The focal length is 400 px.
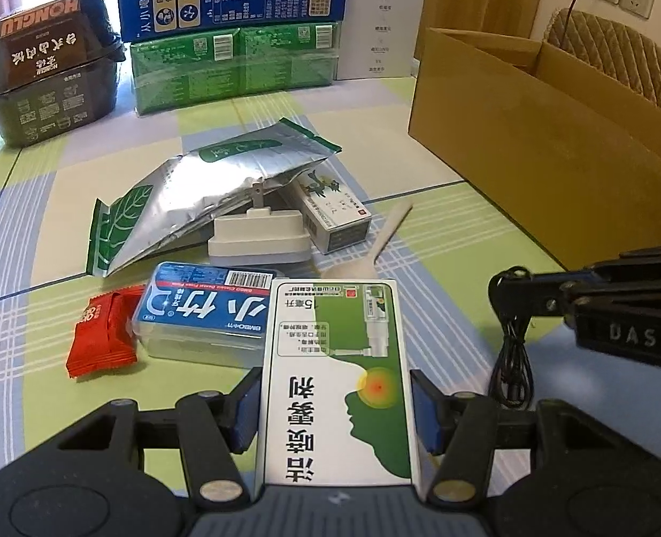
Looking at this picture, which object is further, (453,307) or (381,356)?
(453,307)

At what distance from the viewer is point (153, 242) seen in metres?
0.248

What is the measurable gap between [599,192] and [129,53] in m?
0.498

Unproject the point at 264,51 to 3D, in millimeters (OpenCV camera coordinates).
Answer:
(-82, -267, 437)

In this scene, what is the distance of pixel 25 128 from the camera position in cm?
36.1

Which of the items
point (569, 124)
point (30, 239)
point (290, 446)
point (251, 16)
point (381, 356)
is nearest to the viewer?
point (290, 446)

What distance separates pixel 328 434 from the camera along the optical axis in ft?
0.411

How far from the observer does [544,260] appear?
1.010ft

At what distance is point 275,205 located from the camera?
28.1 centimetres

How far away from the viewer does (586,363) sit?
235 mm

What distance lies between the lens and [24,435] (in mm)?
170

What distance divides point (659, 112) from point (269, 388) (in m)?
0.482

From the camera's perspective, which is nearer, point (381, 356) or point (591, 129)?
point (381, 356)

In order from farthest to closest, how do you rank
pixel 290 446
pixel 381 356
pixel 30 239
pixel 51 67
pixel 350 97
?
pixel 350 97 → pixel 51 67 → pixel 30 239 → pixel 381 356 → pixel 290 446

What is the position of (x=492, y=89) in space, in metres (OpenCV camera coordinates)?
(0.140, -0.157, 0.303)

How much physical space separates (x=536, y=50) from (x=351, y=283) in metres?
0.464

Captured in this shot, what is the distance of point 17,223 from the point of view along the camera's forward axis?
0.950ft

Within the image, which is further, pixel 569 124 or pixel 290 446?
pixel 569 124

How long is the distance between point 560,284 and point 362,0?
0.476 m

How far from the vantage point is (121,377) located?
20.8cm

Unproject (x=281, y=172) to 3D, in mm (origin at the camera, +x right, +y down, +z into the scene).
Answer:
(-34, -66, 267)

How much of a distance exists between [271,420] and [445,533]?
8.8 cm

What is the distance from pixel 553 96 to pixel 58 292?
39.7 cm
